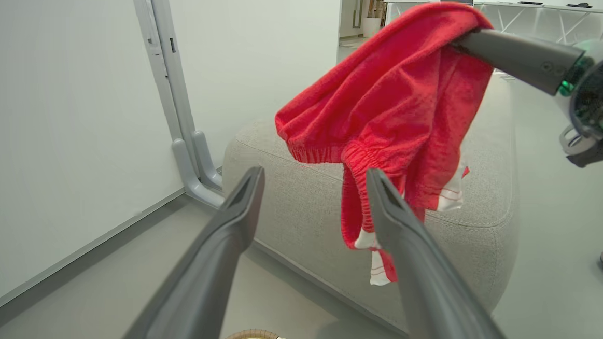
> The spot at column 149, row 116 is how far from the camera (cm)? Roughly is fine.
Around 65 cm.
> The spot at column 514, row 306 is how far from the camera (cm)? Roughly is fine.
Around 54 cm.
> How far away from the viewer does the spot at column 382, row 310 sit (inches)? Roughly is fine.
Around 17 in.
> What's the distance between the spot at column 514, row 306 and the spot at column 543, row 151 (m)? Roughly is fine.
Around 0.95 m.
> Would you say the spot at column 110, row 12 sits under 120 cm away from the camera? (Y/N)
Y.
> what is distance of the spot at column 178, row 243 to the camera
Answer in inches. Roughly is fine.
Around 28 in.
